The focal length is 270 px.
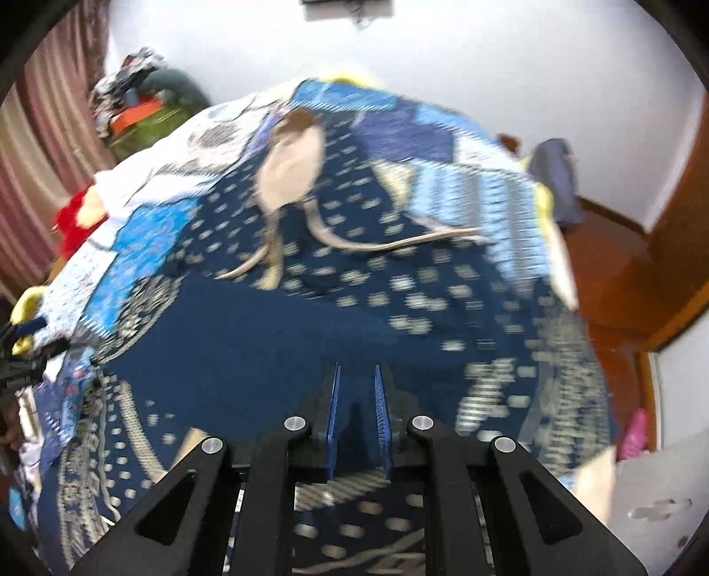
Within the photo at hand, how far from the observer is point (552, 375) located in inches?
6.17

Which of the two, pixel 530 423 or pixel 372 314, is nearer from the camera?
pixel 530 423

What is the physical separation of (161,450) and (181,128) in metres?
0.904

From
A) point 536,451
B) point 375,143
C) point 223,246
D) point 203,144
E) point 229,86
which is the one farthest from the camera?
point 229,86

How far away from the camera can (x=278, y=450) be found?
0.064 metres

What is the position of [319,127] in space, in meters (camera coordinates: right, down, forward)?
(-0.053, -0.240, 0.323)

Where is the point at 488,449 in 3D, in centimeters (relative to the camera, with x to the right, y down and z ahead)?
(3.9, 4.5, 6.5)

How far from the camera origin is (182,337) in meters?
0.219

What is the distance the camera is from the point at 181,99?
103.7cm

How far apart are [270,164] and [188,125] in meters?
0.606

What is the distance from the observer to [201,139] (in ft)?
1.627

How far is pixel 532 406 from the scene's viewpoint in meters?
0.144

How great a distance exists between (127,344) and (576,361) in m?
0.461

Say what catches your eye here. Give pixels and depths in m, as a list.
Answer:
- dark blue garment (275, 355): 0.194 m

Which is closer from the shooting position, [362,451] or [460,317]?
[362,451]

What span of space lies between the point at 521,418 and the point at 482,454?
10.7 centimetres

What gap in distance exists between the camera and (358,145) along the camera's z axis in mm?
310

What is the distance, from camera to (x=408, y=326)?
0.637 ft
